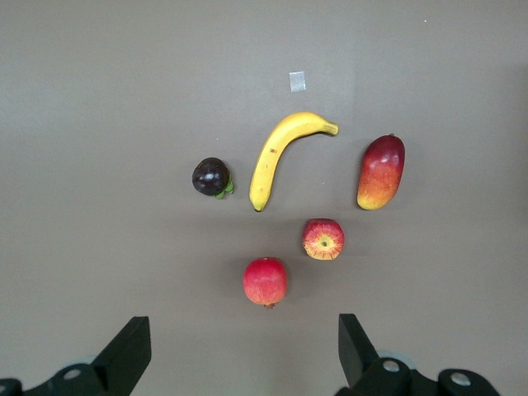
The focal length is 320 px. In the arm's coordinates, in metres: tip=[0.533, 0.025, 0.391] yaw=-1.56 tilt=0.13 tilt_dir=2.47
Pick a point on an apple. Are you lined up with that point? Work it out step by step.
Apple: pixel (322, 239)
Spot straight below the gripper: (279, 194)
Error right in the picture ≈ 0.070 m
Error up in the picture ≈ -0.062 m
Picture right, in the arm's axes = (cos(yaw), sin(yaw)) = (cos(-1.56), sin(-1.56)) = (0.011, -1.000)
Picture up, in the arm's axes = (-sin(yaw), cos(yaw)) = (1.000, 0.011)
Move = error right × picture right + error up × picture up = 0.070 × (0.011, -1.000) + (-0.062) × (1.000, 0.011) = (-0.061, -0.071) m
Goal = tip + move = (0.533, 0.025) + (-0.061, -0.071) = (0.472, -0.046) m
Length of the move = √((-0.061)² + (-0.071)²) = 0.094 m
Lined up (within 0.02 m)? 0.094 ≥ 0.02, so no
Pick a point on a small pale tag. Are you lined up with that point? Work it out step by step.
Small pale tag: pixel (298, 81)
Spot straight below the gripper: (279, 194)
Error right in the picture ≈ 0.032 m
Error up in the picture ≈ 0.186 m
Picture right, in the arm's axes = (cos(yaw), sin(yaw)) = (cos(-1.56), sin(-1.56)) = (0.011, -1.000)
Picture up, in the arm's axes = (-sin(yaw), cos(yaw)) = (1.000, 0.011)
Move = error right × picture right + error up × picture up = 0.032 × (0.011, -1.000) + 0.186 × (1.000, 0.011) = (0.186, -0.030) m
Goal = tip + move = (0.533, 0.025) + (0.186, -0.030) = (0.719, -0.005) m
Length of the move = √(0.186² + (-0.030)²) = 0.188 m
Lined up (within 0.02 m)? 0.188 ≥ 0.02, so no
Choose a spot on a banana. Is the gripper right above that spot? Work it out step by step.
Banana: pixel (278, 152)
Spot straight below the gripper: (279, 194)
Error right in the picture ≈ 0.000 m
Error up in the picture ≈ 0.073 m
Picture right, in the arm's axes = (cos(yaw), sin(yaw)) = (cos(-1.56), sin(-1.56)) = (0.011, -1.000)
Picture up, in the arm's axes = (-sin(yaw), cos(yaw)) = (1.000, 0.011)
Move = error right × picture right + error up × picture up = 0.000 × (0.011, -1.000) + 0.073 × (1.000, 0.011) = (0.073, 0.001) m
Goal = tip + move = (0.533, 0.025) + (0.073, 0.001) = (0.606, 0.026) m
Length of the move = √(0.073² + 0.001²) = 0.073 m
Lined up (within 0.02 m)? 0.073 ≥ 0.02, so no
